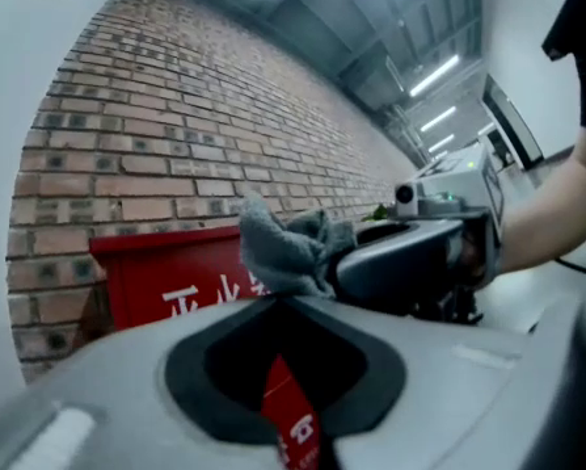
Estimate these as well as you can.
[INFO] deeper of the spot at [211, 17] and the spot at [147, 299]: the spot at [211, 17]
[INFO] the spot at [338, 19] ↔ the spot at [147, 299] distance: 3.00 metres
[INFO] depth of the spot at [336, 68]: 2.25 metres
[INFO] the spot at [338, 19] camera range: 1.50 metres
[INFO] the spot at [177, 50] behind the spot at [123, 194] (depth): 0.20 metres
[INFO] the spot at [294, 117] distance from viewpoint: 1.01 metres
